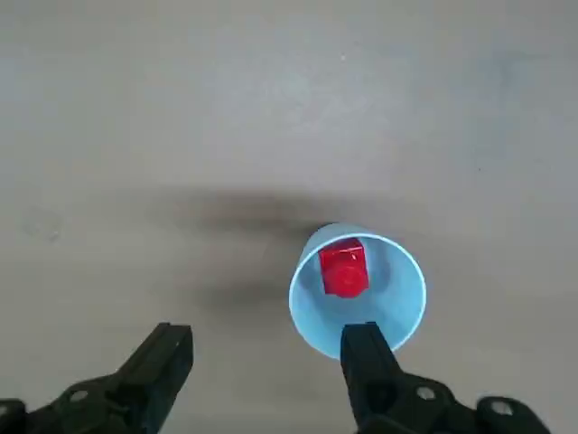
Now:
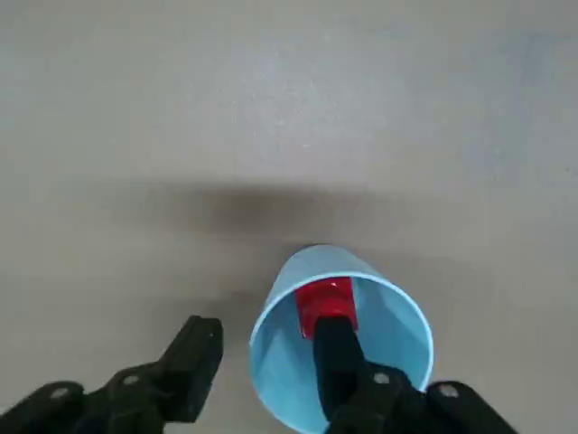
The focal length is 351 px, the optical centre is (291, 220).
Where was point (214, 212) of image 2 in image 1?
[253, 196]
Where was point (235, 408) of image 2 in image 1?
[267, 359]
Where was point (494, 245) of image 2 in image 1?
[480, 224]
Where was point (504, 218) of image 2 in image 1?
[488, 202]
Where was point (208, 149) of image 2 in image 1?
[249, 146]
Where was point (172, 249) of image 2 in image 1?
[219, 226]
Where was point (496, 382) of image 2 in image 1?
[483, 339]
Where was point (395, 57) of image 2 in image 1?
[398, 72]
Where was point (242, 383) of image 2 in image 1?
[273, 338]
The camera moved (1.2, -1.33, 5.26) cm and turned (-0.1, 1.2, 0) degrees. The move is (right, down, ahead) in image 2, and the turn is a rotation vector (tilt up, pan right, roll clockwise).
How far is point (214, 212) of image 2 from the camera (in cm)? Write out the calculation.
In image 1: (253, 196)
Lens distortion: small
Without the rotation = (253, 196) rotated by (0.1, -1.2, 0) degrees = (246, 195)
Disparity in x = 246 − 214 = 32 px
Pixels from centre = 246 − 291 = -45 px
Depth = (focal length × move right − pixels from centre × move ahead) / disparity = (351 × 1.2 − (-45) × 5.26) / 32 = (421.2 − (-236.7)) / 32 = 657.9 / 32 = 20.6 cm
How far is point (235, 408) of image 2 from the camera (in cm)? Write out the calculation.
In image 1: (267, 359)
Lens distortion: small
Without the rotation = (267, 359) rotated by (0.1, -1.2, 0) degrees = (260, 359)
Disparity in y = 359 − 408 = -49 px
Pixels from centre = 359 − 220 = 139 px
Depth = (focal length × move down − pixels from centre × move ahead) / disparity = (351 × (-1.33) − 139 × 5.26) / (-49) = (-466.83 − 731.14) / (-49) = -1197.97 / (-49) = 24.4 cm
